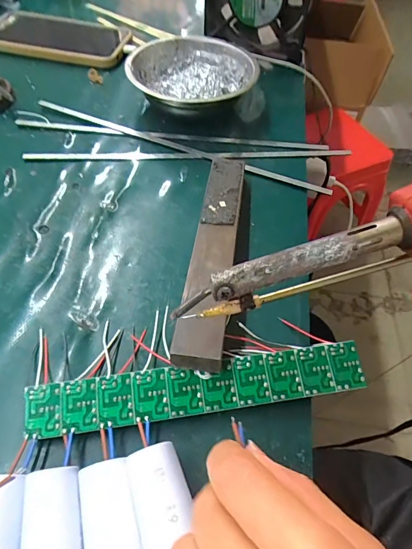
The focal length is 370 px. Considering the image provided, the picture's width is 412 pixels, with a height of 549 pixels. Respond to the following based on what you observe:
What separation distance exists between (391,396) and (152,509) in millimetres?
956

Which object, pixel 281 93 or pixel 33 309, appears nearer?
pixel 33 309

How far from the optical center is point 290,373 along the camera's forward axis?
216mm

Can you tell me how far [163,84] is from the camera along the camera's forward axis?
0.40 m

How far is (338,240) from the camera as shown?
160mm

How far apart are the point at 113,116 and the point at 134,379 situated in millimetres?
285

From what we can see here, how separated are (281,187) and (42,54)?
347mm

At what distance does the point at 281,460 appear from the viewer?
0.20m

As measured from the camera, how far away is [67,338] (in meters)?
0.24

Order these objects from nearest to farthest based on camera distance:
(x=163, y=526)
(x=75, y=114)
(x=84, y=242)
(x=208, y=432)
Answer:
(x=163, y=526) → (x=208, y=432) → (x=84, y=242) → (x=75, y=114)

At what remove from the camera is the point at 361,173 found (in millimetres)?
945

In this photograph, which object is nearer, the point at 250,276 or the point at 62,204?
the point at 250,276

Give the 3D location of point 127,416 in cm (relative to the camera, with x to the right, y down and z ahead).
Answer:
(-4.3, 7.7, 20.2)

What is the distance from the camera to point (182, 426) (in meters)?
0.21

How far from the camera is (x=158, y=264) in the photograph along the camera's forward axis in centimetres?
27.5

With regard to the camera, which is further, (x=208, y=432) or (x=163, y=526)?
(x=208, y=432)

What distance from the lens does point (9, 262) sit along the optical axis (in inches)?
10.65

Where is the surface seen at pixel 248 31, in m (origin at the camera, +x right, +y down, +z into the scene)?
(0.055, -0.310, 0.477)

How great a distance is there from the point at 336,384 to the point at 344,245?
9.6 centimetres

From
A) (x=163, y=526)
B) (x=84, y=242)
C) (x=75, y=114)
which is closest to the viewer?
(x=163, y=526)

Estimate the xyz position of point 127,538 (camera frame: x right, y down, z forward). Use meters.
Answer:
(-0.034, 0.114, 0.161)

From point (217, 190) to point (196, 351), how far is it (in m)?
0.14

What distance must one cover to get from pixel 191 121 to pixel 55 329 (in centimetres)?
23.8
